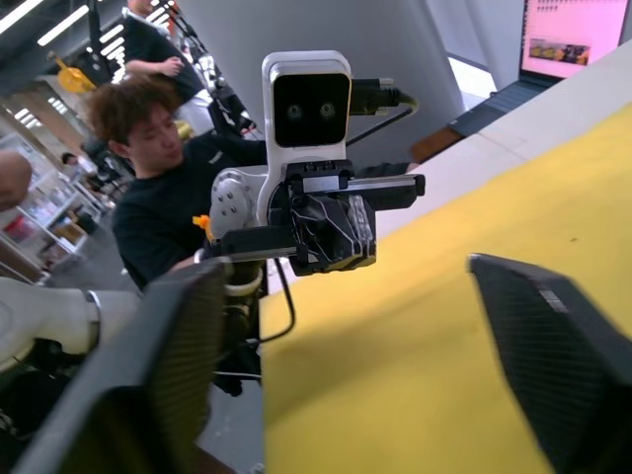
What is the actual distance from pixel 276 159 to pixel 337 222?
51 millimetres

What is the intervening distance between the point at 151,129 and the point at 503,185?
2.468 ft

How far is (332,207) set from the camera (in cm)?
19.0

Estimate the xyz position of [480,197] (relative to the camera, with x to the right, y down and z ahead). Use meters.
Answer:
(0.199, -0.044, 0.469)

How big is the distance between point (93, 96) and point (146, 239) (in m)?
0.338

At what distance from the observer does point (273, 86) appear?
0.624 feet

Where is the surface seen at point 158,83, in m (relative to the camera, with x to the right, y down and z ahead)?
(-0.362, -0.343, 0.883)

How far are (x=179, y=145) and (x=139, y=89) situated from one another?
0.146 m

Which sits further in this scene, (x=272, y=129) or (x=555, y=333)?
(x=272, y=129)

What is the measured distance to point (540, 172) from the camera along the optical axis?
444mm

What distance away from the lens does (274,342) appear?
1.500 ft

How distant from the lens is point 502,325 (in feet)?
0.297

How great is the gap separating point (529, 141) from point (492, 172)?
69 mm

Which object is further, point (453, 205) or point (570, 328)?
point (453, 205)

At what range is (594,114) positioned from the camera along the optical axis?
0.479 m

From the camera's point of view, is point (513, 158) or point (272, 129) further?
point (513, 158)

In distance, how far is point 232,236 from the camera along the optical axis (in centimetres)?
20.6

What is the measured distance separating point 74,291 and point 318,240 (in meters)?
0.250

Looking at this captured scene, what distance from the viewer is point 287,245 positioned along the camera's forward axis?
201 mm

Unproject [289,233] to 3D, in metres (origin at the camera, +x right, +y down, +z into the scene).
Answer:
(-0.014, 0.000, 0.202)

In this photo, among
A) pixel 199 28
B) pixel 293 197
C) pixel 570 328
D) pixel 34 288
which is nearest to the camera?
pixel 570 328

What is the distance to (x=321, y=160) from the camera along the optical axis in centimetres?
21.0

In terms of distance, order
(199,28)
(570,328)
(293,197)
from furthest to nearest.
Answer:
1. (199,28)
2. (293,197)
3. (570,328)
